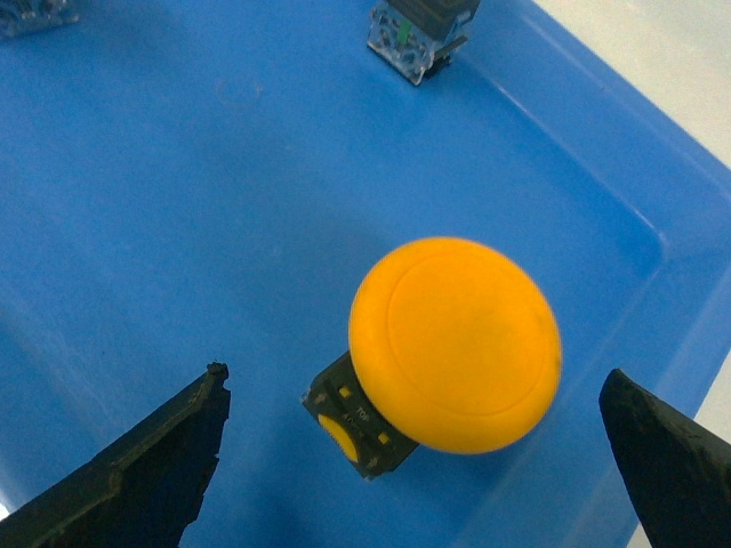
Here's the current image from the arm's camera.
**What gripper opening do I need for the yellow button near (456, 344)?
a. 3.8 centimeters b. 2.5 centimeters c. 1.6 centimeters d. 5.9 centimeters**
a

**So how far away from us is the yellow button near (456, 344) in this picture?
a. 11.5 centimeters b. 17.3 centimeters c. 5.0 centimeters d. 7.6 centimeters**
d

